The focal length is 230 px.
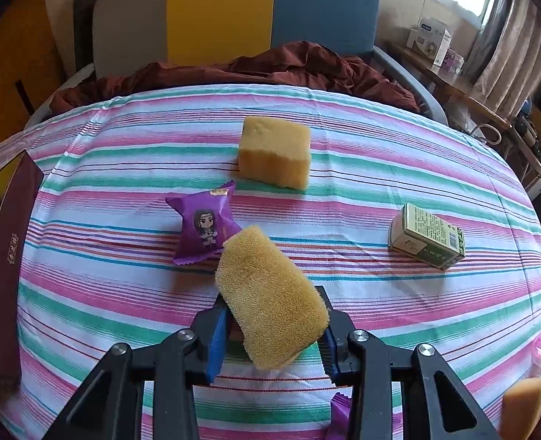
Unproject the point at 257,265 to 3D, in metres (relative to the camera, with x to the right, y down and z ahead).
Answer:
(-0.006, 0.020, 0.099)

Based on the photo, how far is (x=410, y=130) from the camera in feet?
0.93

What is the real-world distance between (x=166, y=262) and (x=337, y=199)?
0.492 feet

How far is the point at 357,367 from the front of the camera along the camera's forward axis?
6.2 cm

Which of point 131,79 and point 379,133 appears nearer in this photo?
point 379,133

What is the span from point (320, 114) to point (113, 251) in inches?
10.85

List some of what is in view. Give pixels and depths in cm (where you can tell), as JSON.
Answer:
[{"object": "purple snack packet", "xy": [205, 227], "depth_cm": 14.1}, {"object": "striped cloth", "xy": [124, 180], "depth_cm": 19.2}, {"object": "green carton", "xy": [427, 236], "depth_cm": 14.8}, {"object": "maroon box wall", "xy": [4, 268]}, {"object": "dark red blanket", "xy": [290, 63], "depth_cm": 38.2}, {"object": "tilted yellow sponge", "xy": [272, 297], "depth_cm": 9.1}]

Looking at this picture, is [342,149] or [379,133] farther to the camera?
[379,133]

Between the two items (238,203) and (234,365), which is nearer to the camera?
(234,365)

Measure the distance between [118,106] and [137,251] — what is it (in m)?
0.28

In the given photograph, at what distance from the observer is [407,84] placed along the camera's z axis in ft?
1.50

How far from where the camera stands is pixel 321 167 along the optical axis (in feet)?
0.71

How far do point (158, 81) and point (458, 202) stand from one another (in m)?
0.47

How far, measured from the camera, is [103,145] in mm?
221

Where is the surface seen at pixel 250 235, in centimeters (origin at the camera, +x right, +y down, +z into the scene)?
(-0.9, 0.7, 10.7)

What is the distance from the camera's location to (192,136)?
23.0 cm

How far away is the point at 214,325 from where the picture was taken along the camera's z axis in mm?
82

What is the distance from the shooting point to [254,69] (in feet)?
1.28
